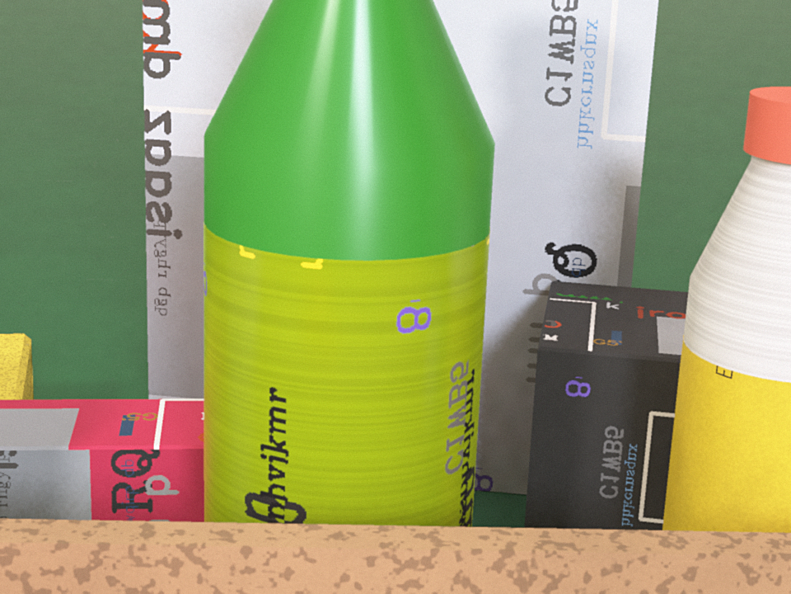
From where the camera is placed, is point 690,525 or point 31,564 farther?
point 690,525

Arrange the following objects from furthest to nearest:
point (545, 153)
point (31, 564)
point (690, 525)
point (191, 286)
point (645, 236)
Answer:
point (645, 236) > point (191, 286) > point (545, 153) > point (690, 525) > point (31, 564)

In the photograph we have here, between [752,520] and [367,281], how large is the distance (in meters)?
0.11

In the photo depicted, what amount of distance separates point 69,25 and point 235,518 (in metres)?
1.46

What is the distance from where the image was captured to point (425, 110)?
0.28 meters

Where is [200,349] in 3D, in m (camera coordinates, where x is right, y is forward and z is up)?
(-0.063, 0.443, -0.017)

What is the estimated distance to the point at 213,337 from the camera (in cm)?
30.0

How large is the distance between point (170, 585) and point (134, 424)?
0.427 feet

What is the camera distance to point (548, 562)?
9.76 inches

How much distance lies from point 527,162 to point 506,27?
0.134 ft

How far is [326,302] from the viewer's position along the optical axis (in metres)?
0.28

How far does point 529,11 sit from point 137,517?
18.2 cm

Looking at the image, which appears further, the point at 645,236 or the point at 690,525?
the point at 645,236

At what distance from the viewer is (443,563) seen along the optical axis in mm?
247

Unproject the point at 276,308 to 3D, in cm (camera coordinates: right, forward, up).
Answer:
(-2.5, 28.4, -0.2)

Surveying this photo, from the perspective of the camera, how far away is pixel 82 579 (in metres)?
0.24

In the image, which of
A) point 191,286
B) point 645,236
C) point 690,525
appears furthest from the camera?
point 645,236

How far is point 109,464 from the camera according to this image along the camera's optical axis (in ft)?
1.18

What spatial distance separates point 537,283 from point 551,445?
70 millimetres

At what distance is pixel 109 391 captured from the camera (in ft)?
1.70

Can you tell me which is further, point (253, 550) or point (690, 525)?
point (690, 525)

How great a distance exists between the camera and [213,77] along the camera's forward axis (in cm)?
41.7

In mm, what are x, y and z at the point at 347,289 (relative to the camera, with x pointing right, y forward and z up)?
(-10, 279, 2)
